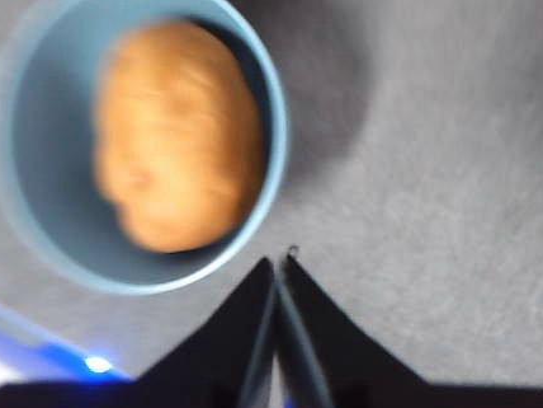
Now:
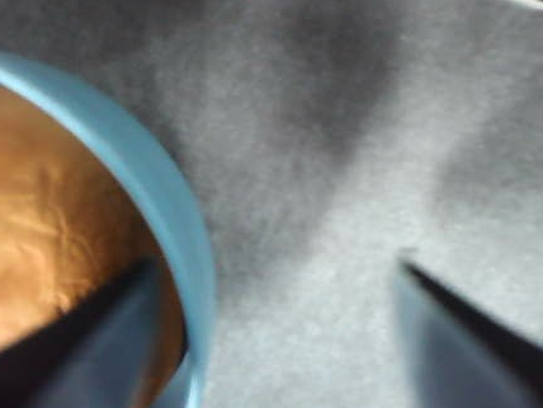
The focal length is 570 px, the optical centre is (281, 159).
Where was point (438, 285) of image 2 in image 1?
on the gripper
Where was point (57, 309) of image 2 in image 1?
[207, 123]
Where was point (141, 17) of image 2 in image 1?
[261, 4]
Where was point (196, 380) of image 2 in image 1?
[277, 172]
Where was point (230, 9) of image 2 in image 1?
[314, 0]
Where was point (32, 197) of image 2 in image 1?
[202, 66]
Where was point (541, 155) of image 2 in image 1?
[495, 92]
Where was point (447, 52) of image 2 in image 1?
[440, 28]
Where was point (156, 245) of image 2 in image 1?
[260, 111]
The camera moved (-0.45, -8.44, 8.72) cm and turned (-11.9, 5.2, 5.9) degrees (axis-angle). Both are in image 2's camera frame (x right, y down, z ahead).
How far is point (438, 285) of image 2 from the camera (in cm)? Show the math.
Same point in image 1: it moves with the camera, so can't triangulate
Estimated depth ≈ 11.7 cm
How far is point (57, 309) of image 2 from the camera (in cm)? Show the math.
Same point in image 1: (207, 123)
Lens distortion: small
Without the rotation = (207, 123) rotated by (11.9, -5.2, -5.9) degrees = (140, 10)
Shift in y = 10 − 309 = -299 px
Pixels from centre = 10 − 159 = -149 px
Depth = (focal length × move down − pixels from centre × move ahead) ÷ shift = (570 × (-8.44) − (-149) × 8.72) ÷ (-299) = (-4810.8 − (-1299.28)) ÷ (-299) = -3511.52 ÷ (-299) = 11.7 cm
